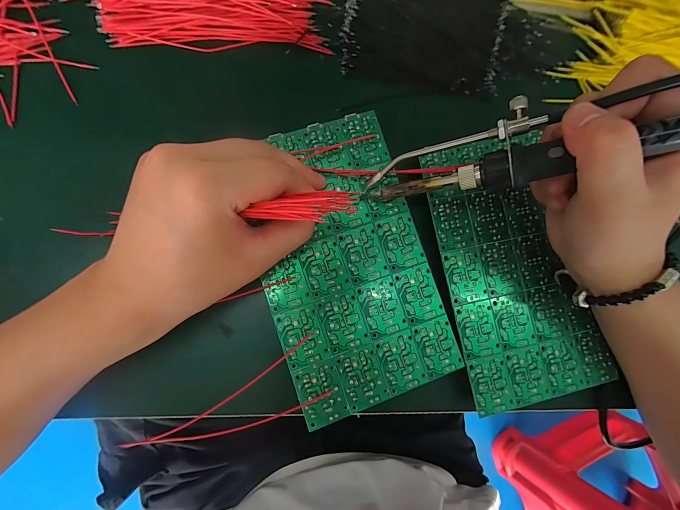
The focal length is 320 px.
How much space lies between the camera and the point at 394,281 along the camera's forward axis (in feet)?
0.657

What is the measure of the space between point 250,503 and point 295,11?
1.348 ft

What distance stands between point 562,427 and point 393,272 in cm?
98.1

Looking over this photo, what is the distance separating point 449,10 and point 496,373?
0.247 meters

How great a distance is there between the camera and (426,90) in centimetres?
22.7

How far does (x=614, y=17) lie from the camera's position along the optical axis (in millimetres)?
245

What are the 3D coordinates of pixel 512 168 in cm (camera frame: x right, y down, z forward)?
(8.2, -4.1, 15.2)

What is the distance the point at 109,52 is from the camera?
0.206m

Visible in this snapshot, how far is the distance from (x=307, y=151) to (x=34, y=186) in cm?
16.5

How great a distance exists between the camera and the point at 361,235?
7.90 inches

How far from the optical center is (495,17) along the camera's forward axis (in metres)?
0.223

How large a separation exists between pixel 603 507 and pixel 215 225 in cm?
97.7

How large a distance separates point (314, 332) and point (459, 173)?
0.121 m

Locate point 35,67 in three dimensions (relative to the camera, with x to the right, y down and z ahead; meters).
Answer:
(-0.190, -0.117, 0.198)

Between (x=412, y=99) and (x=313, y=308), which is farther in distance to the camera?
(x=412, y=99)

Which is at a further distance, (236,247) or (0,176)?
(0,176)

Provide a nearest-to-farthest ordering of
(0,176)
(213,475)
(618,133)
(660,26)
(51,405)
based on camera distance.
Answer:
(618,133), (51,405), (0,176), (660,26), (213,475)

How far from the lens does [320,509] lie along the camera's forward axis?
0.960ft

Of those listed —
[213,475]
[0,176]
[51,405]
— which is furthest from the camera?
[213,475]

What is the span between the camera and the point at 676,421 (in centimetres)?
19.7

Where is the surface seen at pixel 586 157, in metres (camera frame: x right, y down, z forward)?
(0.101, -0.040, 0.130)

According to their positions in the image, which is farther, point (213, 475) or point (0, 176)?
point (213, 475)

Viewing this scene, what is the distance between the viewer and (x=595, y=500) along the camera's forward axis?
0.690m
